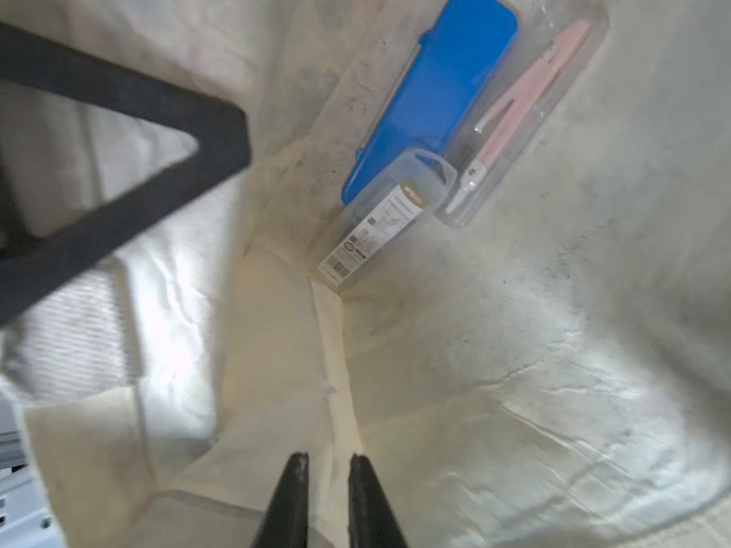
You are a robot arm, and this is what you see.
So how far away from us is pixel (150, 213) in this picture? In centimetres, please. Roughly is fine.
9 cm
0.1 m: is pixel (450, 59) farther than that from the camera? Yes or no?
yes
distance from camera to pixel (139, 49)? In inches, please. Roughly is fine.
3 in
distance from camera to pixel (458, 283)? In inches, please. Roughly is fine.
11 in
